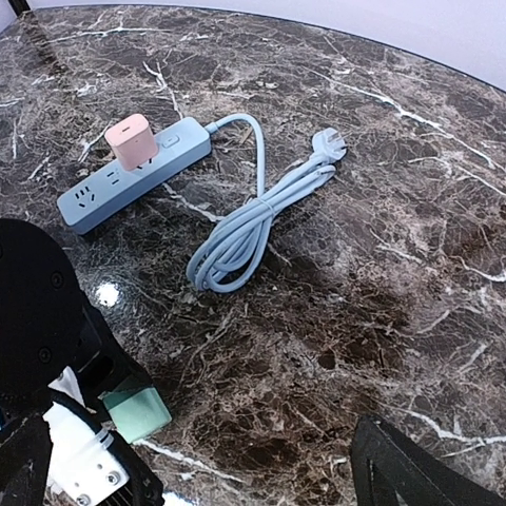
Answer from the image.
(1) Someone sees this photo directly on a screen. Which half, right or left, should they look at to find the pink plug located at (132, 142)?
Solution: left
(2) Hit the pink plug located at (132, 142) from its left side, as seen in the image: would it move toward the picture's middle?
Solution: yes
